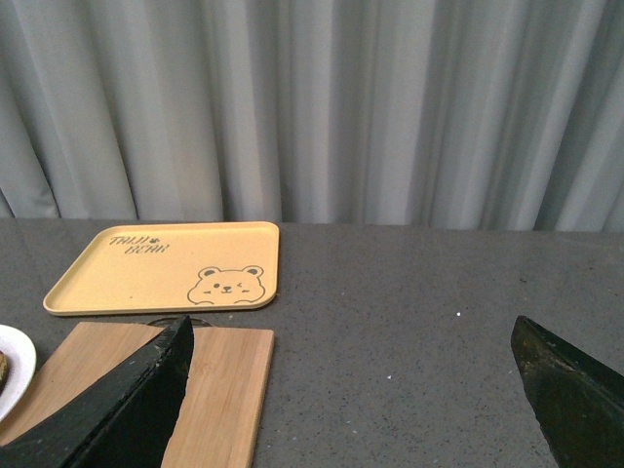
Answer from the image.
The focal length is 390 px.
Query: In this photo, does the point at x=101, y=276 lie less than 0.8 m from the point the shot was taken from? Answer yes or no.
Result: yes
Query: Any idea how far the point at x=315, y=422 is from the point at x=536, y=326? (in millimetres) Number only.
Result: 323
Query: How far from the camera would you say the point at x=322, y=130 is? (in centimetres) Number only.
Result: 64.8
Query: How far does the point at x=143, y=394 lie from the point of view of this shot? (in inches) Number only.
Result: 2.9
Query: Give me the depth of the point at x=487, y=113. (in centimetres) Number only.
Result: 61.3
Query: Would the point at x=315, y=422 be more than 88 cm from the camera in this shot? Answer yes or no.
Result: no
